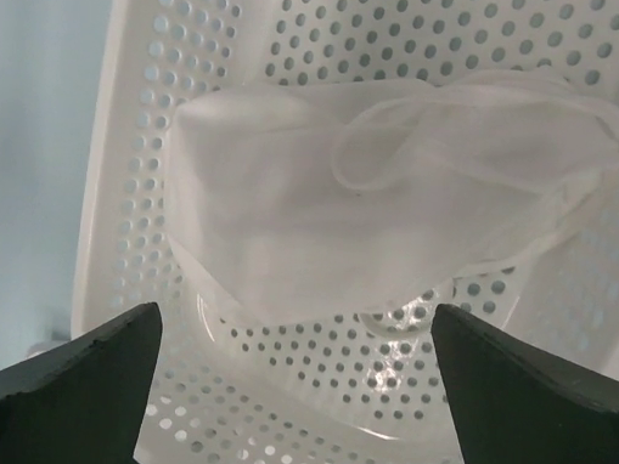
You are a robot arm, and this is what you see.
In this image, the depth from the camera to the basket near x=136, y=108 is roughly 9.3 inches.
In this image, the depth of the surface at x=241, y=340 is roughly 12.4 inches.
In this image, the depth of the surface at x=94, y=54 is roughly 13.0 inches.
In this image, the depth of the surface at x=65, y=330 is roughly 15.2 inches.
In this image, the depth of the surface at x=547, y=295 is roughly 9.1 inches.
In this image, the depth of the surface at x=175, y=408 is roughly 11.0 inches.
